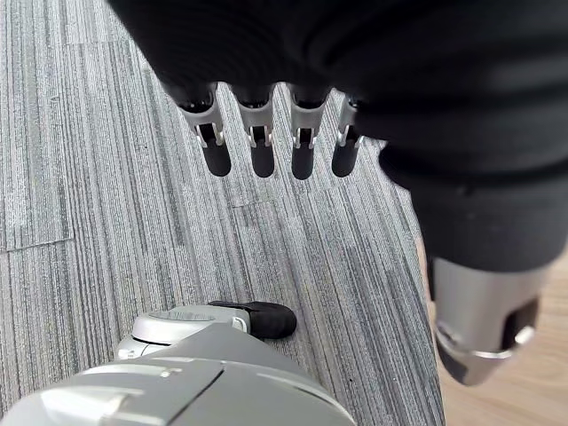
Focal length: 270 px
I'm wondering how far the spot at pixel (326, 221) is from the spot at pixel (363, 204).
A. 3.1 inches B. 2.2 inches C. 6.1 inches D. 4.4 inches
D. 4.4 inches
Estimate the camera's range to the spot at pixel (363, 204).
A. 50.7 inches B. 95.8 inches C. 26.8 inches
C. 26.8 inches
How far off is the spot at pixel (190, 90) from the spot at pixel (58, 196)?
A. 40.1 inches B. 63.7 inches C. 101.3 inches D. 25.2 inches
D. 25.2 inches
